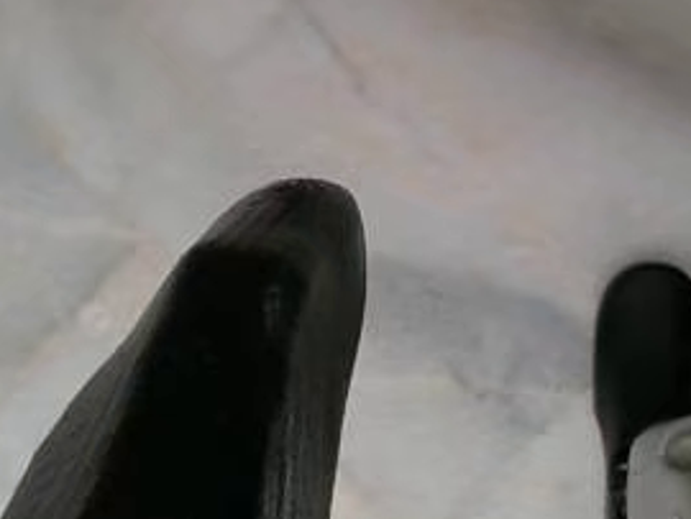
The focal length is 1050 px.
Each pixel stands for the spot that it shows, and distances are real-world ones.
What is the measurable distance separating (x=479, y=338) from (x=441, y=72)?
0.176m

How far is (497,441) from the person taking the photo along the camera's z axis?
683mm

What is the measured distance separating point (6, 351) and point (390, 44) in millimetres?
345

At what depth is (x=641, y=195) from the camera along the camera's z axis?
64.9 centimetres

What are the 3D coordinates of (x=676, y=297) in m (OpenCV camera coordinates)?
(0.202, 0.024, 0.623)

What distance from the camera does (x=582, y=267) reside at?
662 mm

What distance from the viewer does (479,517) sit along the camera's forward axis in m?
0.690

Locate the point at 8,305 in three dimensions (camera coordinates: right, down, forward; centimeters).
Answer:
(-23.3, 3.0, 76.8)

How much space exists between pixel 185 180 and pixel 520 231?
232 mm

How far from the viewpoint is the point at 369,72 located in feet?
2.268

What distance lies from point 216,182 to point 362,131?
0.351 ft

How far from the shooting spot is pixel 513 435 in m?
0.680

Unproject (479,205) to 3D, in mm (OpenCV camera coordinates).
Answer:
(88, -35, 677)

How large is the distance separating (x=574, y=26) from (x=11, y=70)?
1.308 feet

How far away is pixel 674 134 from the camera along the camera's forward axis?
0.641 meters

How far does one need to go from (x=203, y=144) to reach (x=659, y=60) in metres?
0.311

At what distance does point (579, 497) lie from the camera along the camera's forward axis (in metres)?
0.672

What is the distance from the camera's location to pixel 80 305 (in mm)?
754
